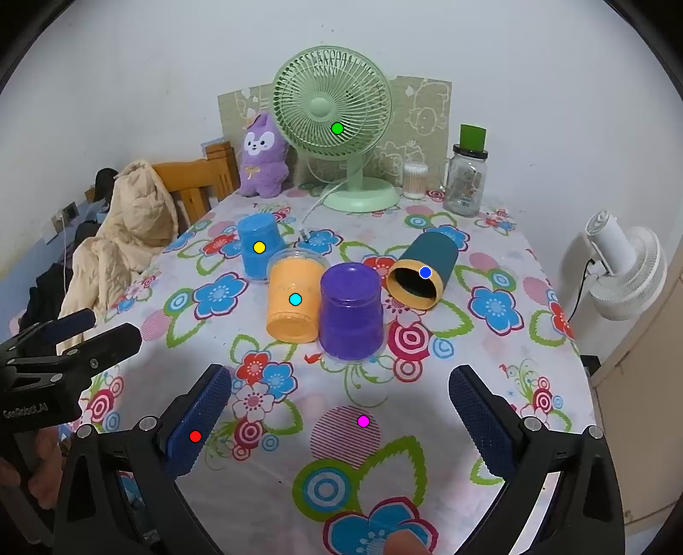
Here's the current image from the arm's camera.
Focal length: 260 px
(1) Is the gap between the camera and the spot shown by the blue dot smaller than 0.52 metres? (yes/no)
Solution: yes
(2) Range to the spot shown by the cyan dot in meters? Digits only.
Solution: 0.252
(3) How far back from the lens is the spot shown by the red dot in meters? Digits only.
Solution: 0.071
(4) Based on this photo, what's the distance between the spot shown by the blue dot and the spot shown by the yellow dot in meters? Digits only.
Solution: 0.206
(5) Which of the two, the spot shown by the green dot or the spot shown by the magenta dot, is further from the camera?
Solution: spot shown by the green dot
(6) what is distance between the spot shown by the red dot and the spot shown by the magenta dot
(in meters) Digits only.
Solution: 0.169
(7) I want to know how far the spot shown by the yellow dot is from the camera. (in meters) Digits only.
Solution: 0.325
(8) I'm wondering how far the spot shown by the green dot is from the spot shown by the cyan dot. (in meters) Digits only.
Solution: 0.303
